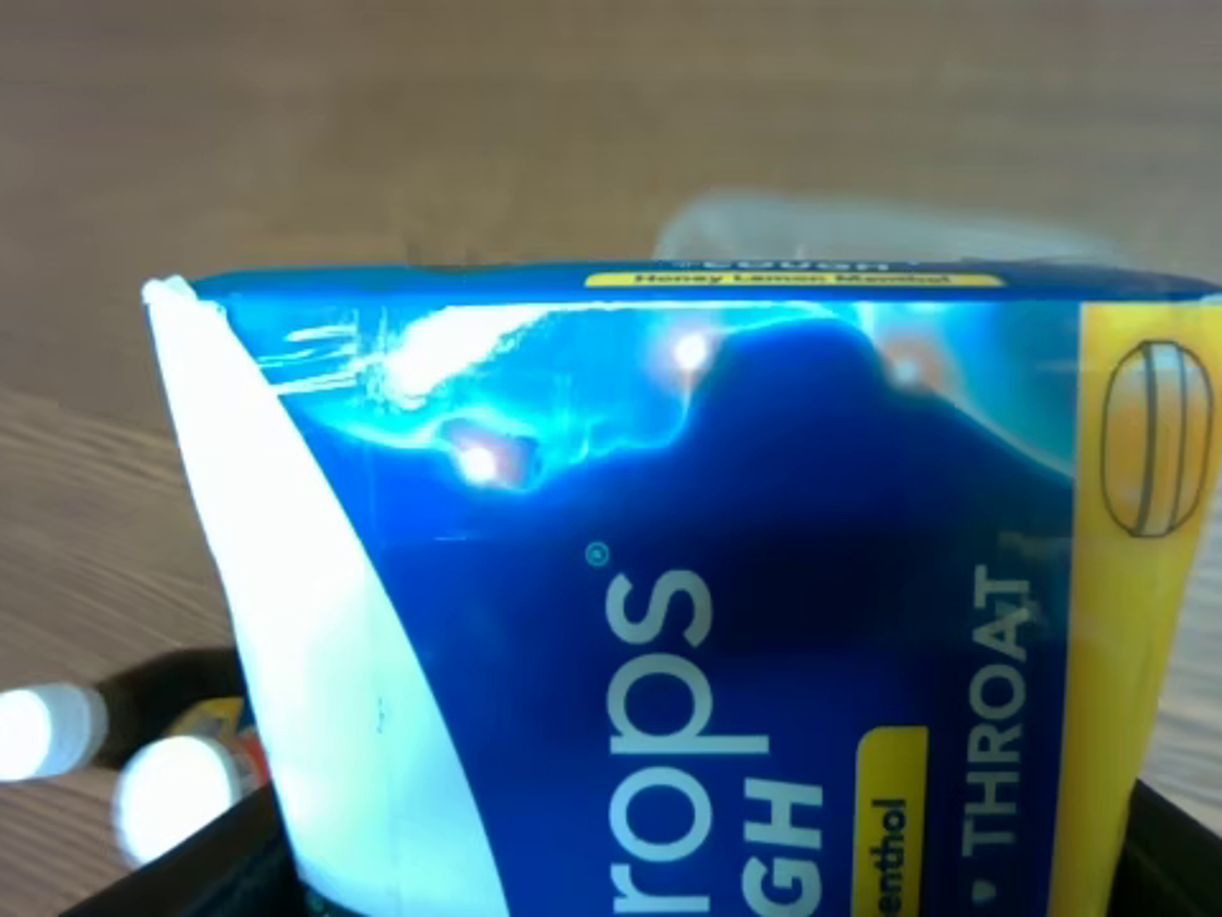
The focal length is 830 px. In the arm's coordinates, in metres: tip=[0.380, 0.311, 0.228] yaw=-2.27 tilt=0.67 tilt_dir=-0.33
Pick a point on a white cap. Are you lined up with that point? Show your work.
White cap: pixel (39, 724)
Where the gripper would land if lowered vertically: (701, 758)
Gap right in the image ~ -0.274 m
Gap up in the image ~ -0.024 m, ignoring height (the point only appears above the landing spot because of the viewpoint)
Image right, in the arm's axes = (cos(yaw), sin(yaw)) = (cos(-2.27), sin(-2.27)) = (-0.644, -0.765)
Image up, in the arm's axes = (-sin(yaw), cos(yaw)) = (0.765, -0.644)
Move = gap right * image right + gap up * image up = -0.274 * (-0.644, -0.765) + (-0.024) * (0.765, -0.644) = (0.158, 0.225) m
New position = tip + move = (0.380, 0.311) + (0.158, 0.225) = (0.538, 0.536) m
Length of the move = sqrt(0.158**2 + 0.225**2) = 0.275 m
Lined up (within 0.02 m)? 0.275 >= 0.02, so no
